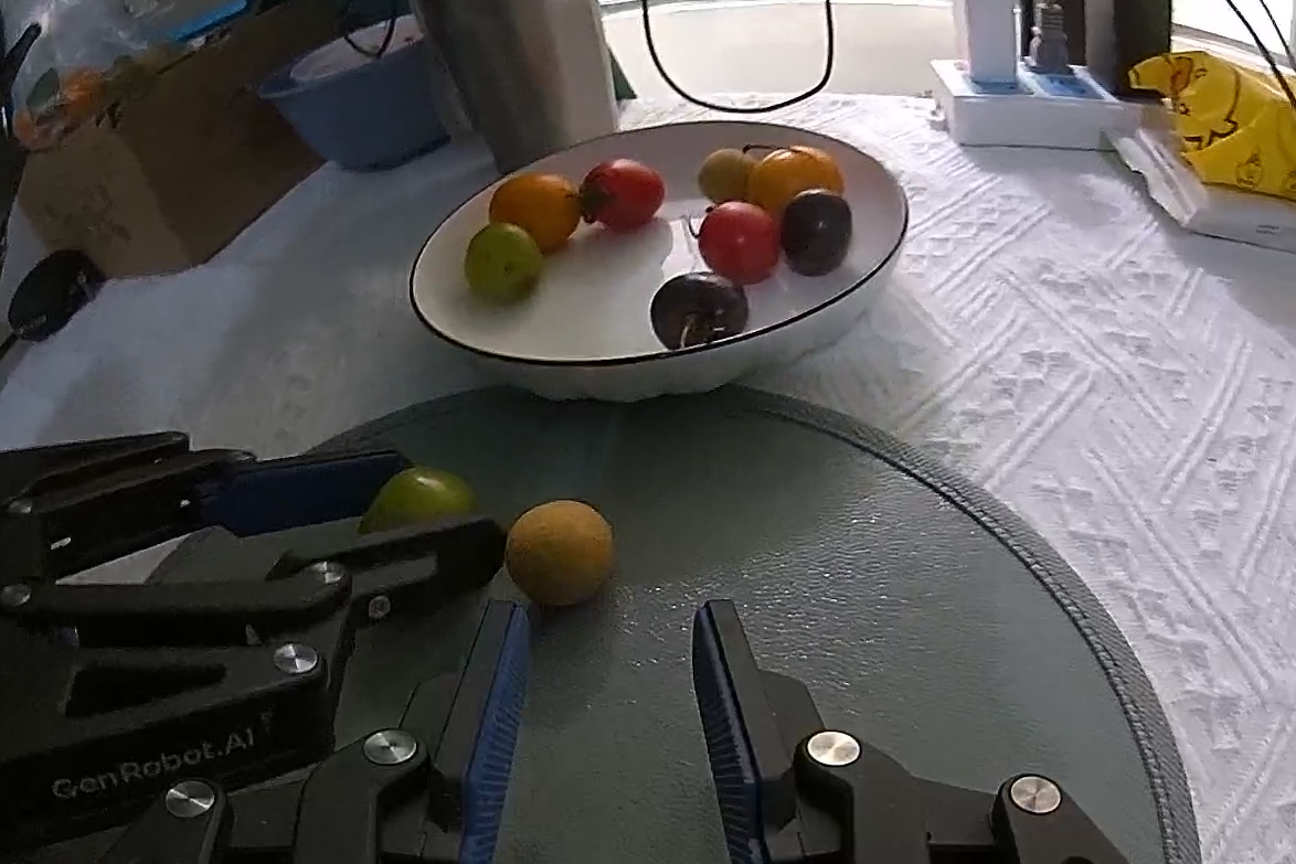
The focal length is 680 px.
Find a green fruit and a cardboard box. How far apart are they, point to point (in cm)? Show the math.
Green fruit: at (420, 497), depth ≈ 16.2 cm
Cardboard box: at (142, 162), depth ≈ 32.7 cm
Difference across the image ≈ 30.9 cm
Depth difference = 32.7 - 16.2 = 16.5 cm
Straight-line distance = √(difference across the image² + depth difference²) = √(30.9² + 16.5²) = 35.0 cm
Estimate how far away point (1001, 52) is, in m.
0.261
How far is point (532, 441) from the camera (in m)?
0.205
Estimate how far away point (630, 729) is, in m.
0.136
